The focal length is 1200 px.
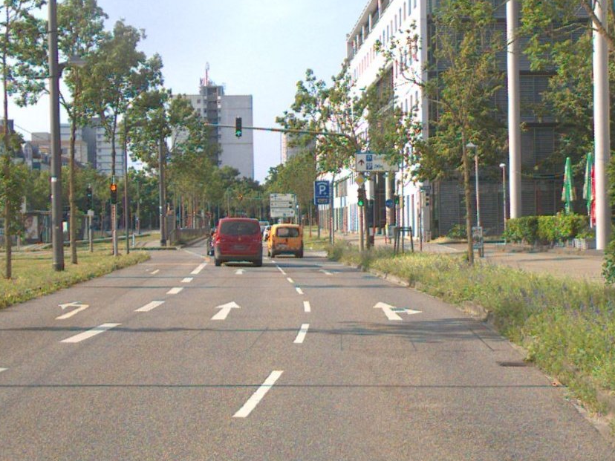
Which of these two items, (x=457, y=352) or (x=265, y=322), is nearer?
(x=457, y=352)

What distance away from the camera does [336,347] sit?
14665mm

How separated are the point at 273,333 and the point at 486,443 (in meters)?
8.42

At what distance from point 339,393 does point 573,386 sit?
2083mm

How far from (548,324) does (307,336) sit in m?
3.23

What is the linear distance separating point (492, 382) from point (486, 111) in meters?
68.1

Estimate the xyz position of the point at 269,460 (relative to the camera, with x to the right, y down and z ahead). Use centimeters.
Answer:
(-24, 140, 770)

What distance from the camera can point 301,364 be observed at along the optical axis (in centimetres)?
1261

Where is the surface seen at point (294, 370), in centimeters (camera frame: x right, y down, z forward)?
(-13, 136, 1228)

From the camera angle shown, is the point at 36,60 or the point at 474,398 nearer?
the point at 474,398

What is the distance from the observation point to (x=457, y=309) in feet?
67.1

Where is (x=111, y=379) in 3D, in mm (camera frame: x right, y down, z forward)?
(-1876, 1367, 11613)

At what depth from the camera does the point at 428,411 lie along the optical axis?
9.53 meters

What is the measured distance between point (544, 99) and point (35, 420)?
240 feet

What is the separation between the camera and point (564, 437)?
8445 millimetres

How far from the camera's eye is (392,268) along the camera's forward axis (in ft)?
118

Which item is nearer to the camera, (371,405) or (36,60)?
(371,405)

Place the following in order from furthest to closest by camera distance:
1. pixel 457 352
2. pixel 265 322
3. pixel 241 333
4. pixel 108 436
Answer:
pixel 265 322 > pixel 241 333 > pixel 457 352 > pixel 108 436

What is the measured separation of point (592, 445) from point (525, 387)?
9.79 feet

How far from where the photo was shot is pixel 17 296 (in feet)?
78.3

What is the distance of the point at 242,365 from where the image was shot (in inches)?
495

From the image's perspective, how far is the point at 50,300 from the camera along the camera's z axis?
75.7ft

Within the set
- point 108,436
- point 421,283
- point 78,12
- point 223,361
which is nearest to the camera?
point 108,436
